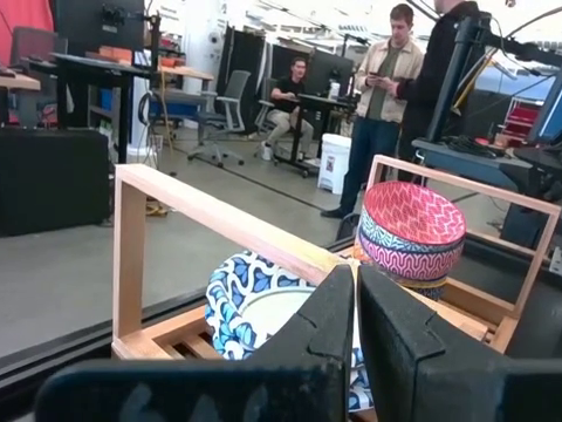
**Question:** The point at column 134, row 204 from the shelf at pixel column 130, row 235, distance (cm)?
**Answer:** 2.4 cm.

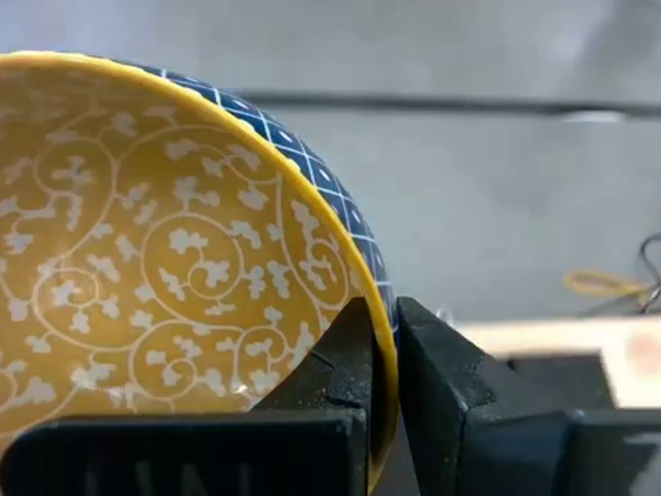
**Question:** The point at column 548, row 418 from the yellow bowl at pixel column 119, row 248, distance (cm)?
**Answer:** 12.7 cm.

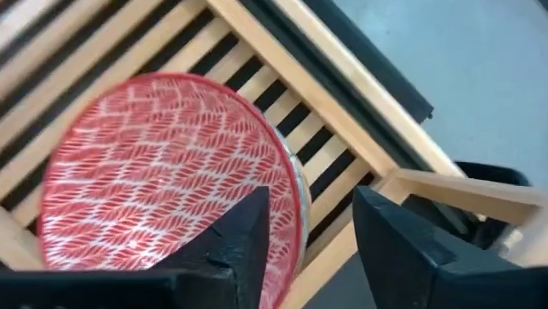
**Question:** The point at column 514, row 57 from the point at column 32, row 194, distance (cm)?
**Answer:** 151.0 cm.

